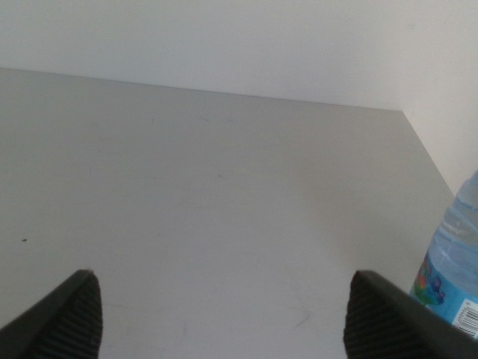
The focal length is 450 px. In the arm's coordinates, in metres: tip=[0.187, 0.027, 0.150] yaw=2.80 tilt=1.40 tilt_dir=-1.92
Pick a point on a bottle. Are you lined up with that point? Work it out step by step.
Bottle: at (467, 283)
Going straight down, the gripper lands: below the image
Offset right in the image: about 0.142 m
Offset up in the image: about 0.099 m
Image right, in the arm's axes = (cos(yaw), sin(yaw)) = (cos(2.80), sin(2.80)) = (-0.942, 0.335)
Image up, in the arm's axes = (-sin(yaw), cos(yaw)) = (-0.335, -0.942)
Move = offset right * image right + offset up * image up = 0.142 * (-0.942, 0.335) + 0.099 * (-0.335, -0.942) = (-0.167, -0.046) m
Goal = tip + move = (0.187, 0.027) + (-0.167, -0.046) = (0.020, -0.019) m
Distance to move = sqrt((-0.167)^2 + (-0.046)^2) = 0.173 m
Lined up (within 0.02 m)? 0.173 >= 0.02, so no
